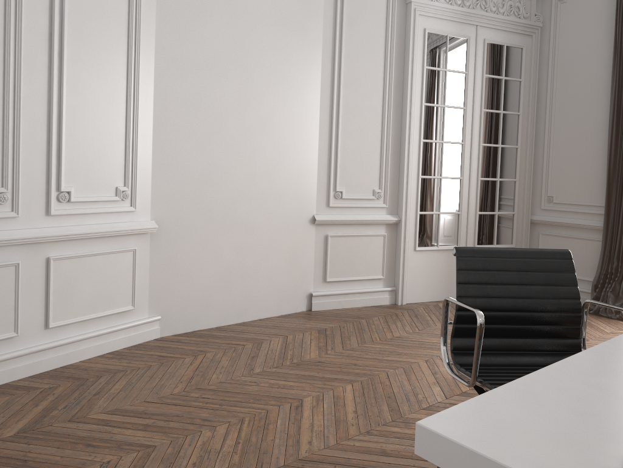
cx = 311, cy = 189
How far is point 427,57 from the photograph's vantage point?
4919mm

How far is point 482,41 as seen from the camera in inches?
203

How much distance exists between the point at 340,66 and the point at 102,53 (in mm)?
2037

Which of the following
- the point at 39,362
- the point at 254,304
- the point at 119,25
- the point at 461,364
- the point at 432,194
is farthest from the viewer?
the point at 432,194

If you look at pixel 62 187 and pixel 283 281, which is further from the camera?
pixel 283 281

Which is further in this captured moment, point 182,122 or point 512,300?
point 182,122

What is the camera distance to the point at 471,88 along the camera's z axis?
5.15 metres

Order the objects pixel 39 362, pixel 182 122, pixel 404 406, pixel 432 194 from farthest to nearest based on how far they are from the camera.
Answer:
pixel 432 194, pixel 182 122, pixel 39 362, pixel 404 406

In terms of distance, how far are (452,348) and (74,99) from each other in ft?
8.16

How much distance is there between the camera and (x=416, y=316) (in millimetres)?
4524

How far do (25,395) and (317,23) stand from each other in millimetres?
3352

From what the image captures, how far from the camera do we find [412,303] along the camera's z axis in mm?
4991

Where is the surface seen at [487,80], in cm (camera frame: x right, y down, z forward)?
(171, -106, 522)

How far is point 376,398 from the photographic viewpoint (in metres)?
2.86

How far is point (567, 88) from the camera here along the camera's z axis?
17.5ft

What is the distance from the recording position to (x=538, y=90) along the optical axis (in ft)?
18.2

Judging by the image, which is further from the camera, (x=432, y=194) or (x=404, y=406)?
(x=432, y=194)

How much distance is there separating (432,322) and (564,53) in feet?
9.93

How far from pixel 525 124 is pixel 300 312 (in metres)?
2.98

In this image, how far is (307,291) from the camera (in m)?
4.58

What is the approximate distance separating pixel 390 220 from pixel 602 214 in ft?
6.68

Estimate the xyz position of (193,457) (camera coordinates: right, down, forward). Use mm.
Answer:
(-485, 1098, 2216)

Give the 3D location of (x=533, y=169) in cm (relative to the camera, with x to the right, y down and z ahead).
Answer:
(231, -22, 558)
